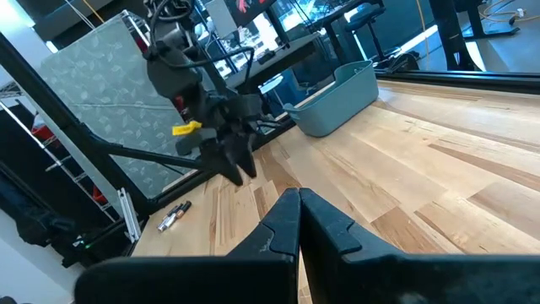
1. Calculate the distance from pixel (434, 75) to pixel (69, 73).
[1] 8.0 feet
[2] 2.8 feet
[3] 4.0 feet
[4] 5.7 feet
[1]
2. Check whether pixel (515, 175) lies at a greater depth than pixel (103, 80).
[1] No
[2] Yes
[1]
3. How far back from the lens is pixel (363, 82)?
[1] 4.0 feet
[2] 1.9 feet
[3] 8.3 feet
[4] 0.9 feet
[2]
